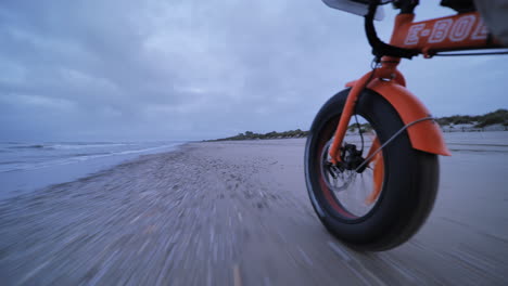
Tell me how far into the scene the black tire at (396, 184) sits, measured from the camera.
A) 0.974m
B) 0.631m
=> B) 0.631m
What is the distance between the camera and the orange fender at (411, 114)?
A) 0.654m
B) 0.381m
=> A) 0.654m
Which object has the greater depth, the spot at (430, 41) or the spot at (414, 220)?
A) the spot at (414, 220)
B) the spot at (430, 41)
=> B) the spot at (430, 41)
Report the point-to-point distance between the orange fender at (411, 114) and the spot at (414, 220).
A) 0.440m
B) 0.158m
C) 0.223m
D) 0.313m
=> D) 0.313m
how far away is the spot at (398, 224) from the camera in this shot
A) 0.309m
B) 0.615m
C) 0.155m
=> B) 0.615m
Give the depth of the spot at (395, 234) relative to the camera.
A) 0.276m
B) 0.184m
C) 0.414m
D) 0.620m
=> D) 0.620m
